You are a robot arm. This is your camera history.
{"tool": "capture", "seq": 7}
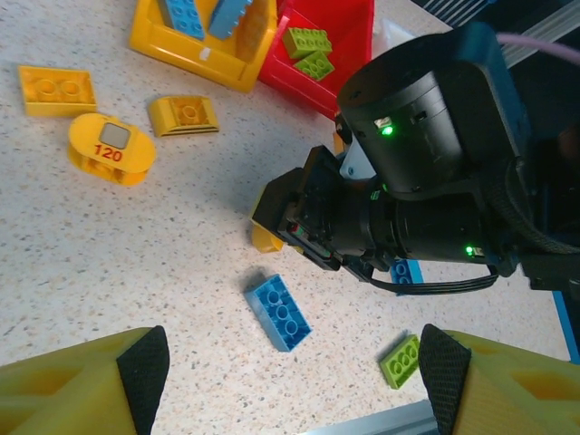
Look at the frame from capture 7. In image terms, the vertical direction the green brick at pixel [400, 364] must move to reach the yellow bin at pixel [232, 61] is up.
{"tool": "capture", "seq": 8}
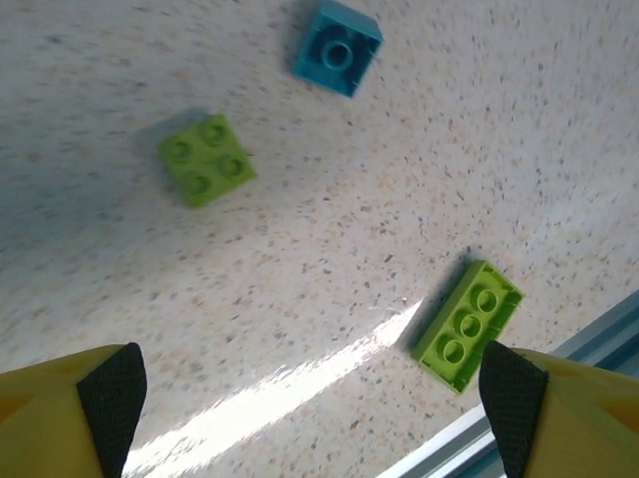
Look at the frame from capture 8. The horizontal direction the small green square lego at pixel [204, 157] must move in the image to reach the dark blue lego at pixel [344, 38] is right.
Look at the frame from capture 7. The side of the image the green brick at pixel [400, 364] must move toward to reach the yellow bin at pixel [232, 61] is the left.
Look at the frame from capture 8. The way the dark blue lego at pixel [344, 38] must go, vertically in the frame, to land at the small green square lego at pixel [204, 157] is down.
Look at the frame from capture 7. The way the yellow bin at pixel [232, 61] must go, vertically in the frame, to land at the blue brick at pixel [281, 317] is down.
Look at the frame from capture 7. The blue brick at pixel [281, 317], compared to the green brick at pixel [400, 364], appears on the left side in the image.
